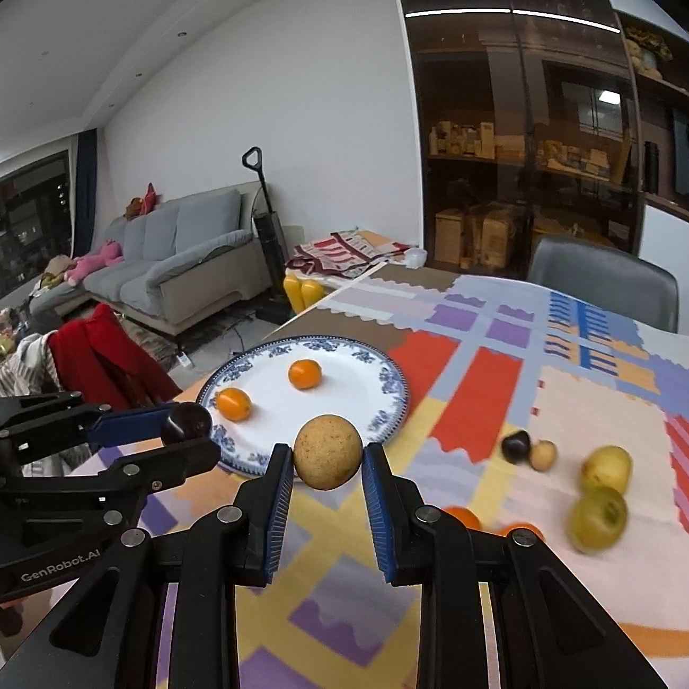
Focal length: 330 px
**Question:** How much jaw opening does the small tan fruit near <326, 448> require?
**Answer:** Around 0.025 meters.

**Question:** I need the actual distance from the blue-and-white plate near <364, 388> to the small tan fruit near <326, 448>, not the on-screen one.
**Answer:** Around 0.229 meters.

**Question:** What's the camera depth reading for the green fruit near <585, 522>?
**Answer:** Around 0.147 meters.

